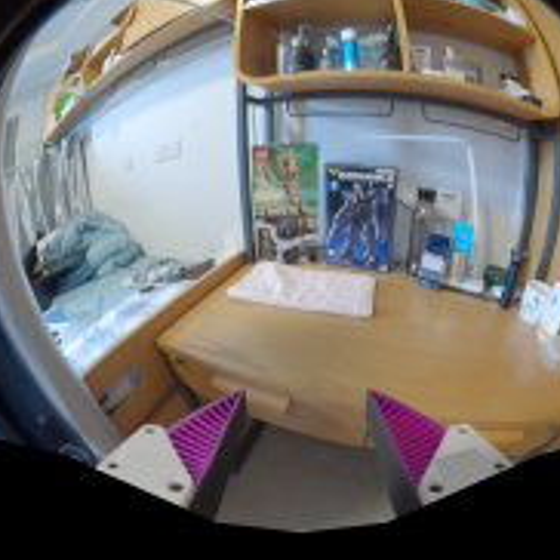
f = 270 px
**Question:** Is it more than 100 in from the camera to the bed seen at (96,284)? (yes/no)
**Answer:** No

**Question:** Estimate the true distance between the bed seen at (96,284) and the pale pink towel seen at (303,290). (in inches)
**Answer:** Around 45.3 in, point to point.

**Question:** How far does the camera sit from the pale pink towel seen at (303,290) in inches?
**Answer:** The pale pink towel seen at (303,290) sits about 26.0 in away.

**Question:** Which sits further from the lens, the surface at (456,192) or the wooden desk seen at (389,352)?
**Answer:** the surface at (456,192)

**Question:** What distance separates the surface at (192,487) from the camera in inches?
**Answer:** It's about 2.5 in away.

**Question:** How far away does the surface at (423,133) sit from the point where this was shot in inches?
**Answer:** The surface at (423,133) sits about 25.9 in away.

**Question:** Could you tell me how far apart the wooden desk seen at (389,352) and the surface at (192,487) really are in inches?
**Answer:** Close to 18.4 in.

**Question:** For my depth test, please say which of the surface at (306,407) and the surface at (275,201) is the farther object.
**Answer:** Probably the surface at (275,201).

